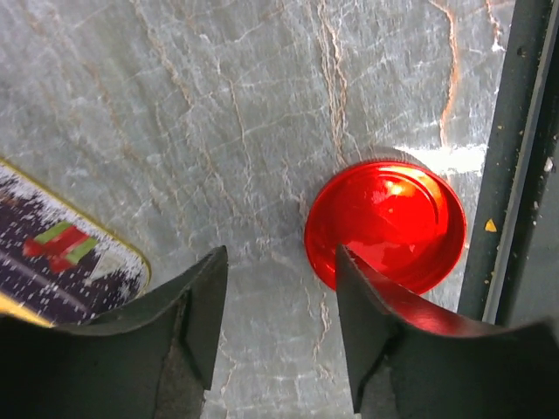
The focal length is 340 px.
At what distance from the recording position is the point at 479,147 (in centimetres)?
13.5

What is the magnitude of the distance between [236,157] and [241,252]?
4.6 cm

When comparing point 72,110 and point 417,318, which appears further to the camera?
point 72,110

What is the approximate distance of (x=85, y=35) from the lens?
0.440 feet

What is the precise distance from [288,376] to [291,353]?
0.017 meters

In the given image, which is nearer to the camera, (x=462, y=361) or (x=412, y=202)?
(x=462, y=361)

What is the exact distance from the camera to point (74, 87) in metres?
0.142

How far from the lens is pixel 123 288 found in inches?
6.01

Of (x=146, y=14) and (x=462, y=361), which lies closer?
(x=462, y=361)

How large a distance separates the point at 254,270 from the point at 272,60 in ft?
0.311

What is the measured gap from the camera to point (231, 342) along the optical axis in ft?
0.614

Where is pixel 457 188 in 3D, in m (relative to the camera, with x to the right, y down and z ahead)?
(0.072, -0.009, 0.142)

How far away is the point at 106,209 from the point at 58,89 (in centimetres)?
5.6

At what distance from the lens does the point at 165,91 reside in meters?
0.139

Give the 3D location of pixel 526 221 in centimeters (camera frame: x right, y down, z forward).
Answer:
(10.4, 0.5, 14.6)

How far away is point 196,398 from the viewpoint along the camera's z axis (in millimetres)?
95

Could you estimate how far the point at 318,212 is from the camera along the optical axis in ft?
0.482
